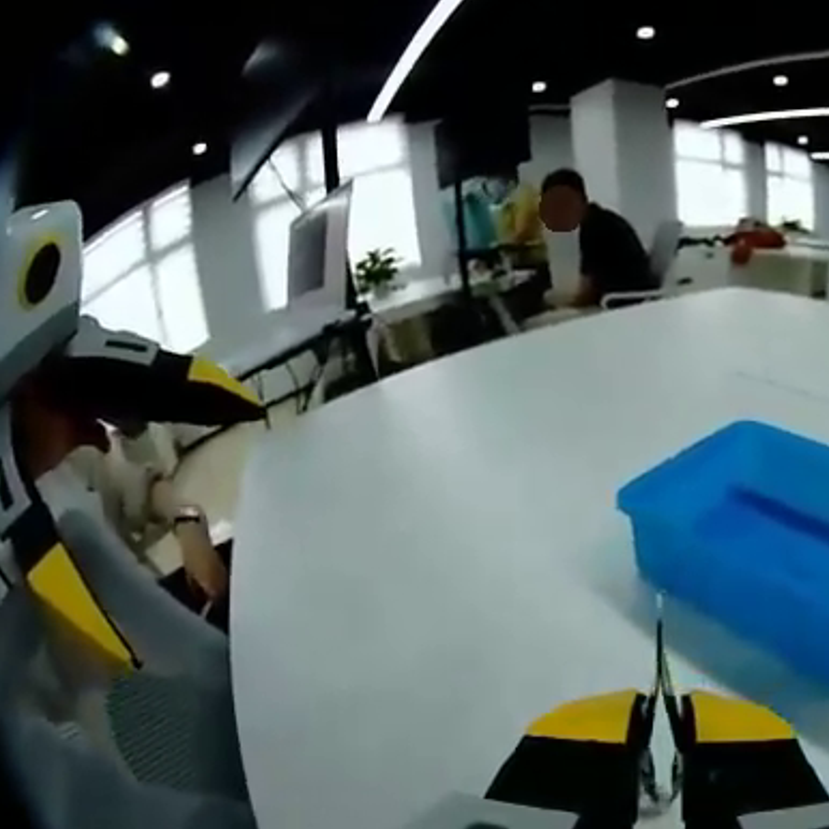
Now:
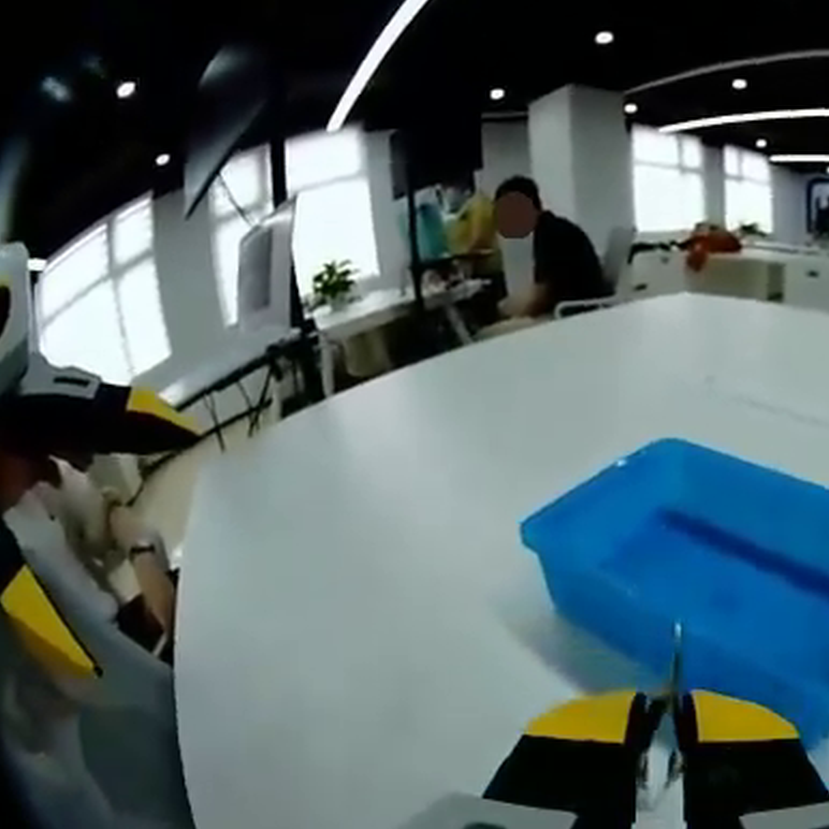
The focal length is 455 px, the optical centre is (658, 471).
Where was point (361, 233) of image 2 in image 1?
[404, 222]
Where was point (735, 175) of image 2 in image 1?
[777, 171]
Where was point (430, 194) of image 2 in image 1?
[476, 184]
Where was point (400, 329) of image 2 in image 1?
[443, 318]
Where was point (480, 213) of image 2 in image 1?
[524, 205]
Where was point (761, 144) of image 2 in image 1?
[802, 141]
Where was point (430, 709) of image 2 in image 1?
[512, 672]
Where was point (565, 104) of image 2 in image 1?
[608, 97]
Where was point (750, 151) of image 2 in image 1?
[791, 148]
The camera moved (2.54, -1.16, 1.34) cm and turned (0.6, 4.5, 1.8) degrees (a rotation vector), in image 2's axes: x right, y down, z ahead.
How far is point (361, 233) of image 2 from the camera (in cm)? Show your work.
In image 1: (404, 222)
Lens distortion: too large to triangulate
Depth ≈ 310.9 cm
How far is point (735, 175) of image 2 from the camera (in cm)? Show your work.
In image 1: (777, 171)
Lens distortion: too large to triangulate
Depth ≈ 514.1 cm
